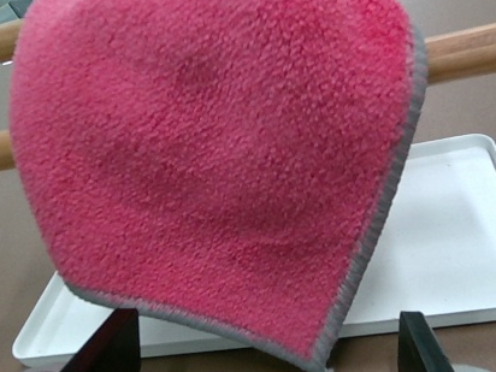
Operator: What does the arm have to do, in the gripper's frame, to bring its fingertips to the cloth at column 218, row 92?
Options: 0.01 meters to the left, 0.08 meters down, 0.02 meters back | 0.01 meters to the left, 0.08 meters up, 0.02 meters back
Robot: 0.01 meters to the left, 0.08 meters up, 0.02 meters back
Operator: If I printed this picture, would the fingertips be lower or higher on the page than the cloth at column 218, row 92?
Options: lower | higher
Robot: lower
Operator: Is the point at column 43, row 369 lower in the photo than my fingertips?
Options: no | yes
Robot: yes
